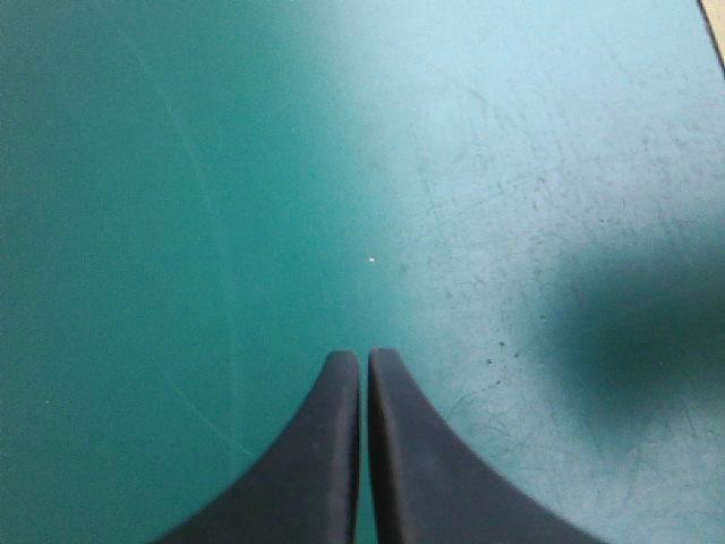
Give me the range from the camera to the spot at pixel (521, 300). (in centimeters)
35 centimeters
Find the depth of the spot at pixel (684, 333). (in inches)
13 inches
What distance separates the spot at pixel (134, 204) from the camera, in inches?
17 inches
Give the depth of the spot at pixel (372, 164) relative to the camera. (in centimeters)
40 centimeters
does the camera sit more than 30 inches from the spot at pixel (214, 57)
no
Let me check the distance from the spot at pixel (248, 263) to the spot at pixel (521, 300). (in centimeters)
18 centimeters
